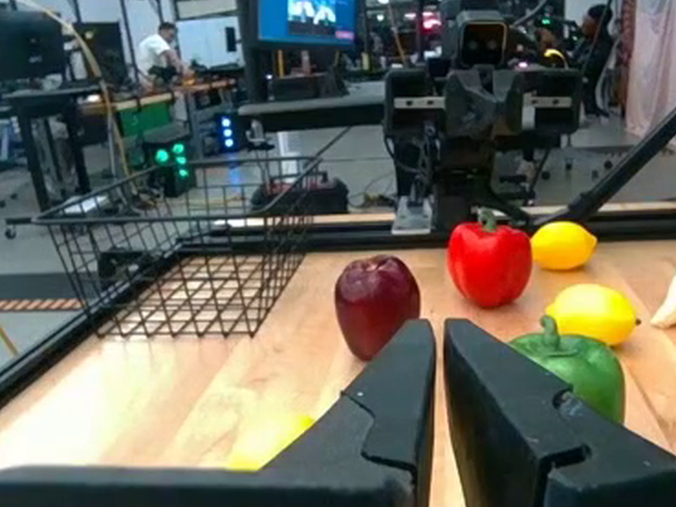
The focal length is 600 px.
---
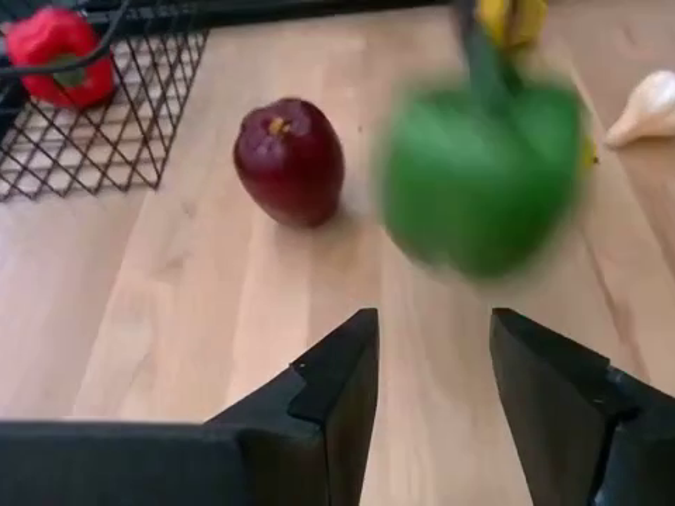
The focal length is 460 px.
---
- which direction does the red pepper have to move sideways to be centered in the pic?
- right
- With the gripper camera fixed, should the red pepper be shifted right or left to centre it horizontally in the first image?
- left
